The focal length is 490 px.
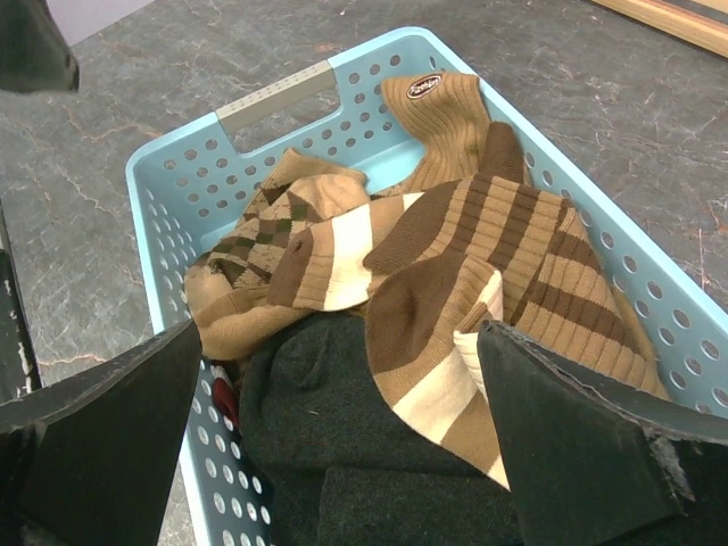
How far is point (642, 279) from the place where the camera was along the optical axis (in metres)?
0.212

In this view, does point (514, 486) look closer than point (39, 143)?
Yes

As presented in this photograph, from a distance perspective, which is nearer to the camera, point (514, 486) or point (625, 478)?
point (625, 478)

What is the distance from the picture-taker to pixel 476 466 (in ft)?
0.674

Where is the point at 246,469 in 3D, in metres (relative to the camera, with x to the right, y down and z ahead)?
(-0.057, 0.094, 0.232)

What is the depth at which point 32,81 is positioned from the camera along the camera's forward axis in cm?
22.7

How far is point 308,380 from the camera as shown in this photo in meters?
0.243

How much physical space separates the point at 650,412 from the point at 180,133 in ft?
0.974

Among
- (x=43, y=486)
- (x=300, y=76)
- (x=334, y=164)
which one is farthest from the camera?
(x=334, y=164)

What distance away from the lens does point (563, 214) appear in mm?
227

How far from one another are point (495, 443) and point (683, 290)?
94 mm

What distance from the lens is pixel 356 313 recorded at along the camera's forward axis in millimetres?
258

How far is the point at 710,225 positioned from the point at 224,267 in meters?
0.287

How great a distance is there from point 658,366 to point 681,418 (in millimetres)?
171

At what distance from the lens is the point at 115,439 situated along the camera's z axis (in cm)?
9.2

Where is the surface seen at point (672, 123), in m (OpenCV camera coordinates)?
(0.210, -0.102, 0.343)

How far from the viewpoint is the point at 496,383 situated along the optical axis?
0.132 meters
